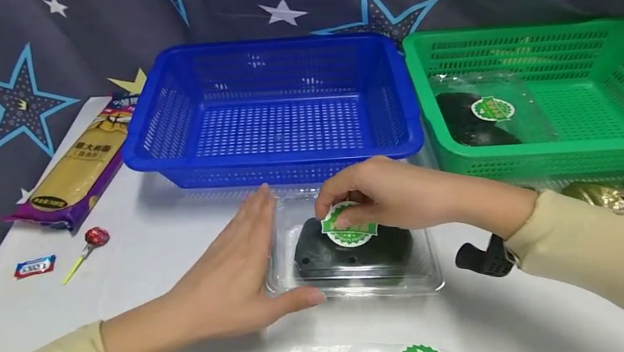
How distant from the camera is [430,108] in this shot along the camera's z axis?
1.499 ft

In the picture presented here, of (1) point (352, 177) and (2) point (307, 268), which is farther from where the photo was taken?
(2) point (307, 268)

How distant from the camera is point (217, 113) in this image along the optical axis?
62.0cm

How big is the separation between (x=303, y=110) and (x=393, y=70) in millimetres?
166

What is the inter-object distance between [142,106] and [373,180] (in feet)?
1.086

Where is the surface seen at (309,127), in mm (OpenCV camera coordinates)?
(-5, -82, 591)

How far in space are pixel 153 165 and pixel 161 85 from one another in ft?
0.545

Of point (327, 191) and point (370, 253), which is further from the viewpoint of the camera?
point (370, 253)

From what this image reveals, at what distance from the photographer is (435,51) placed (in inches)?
23.13

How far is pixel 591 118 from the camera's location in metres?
0.577

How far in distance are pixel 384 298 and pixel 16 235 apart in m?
0.476

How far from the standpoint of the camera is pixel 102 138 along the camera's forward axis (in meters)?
0.566

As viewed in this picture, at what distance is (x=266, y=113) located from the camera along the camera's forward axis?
618mm

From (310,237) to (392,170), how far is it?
0.438 ft

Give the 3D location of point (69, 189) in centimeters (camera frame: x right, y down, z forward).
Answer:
(-32.4, 2.1, 50.0)

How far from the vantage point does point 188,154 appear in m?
0.562

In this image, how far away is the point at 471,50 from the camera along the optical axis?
1.942 feet

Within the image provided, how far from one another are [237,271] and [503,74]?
0.476 m

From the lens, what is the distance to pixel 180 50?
568 mm

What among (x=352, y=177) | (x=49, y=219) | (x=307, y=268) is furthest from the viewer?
(x=49, y=219)

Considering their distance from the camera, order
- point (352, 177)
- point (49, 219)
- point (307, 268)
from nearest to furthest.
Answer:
point (352, 177) → point (307, 268) → point (49, 219)

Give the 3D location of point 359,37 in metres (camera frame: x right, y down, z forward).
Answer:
(0.069, -0.224, 0.568)
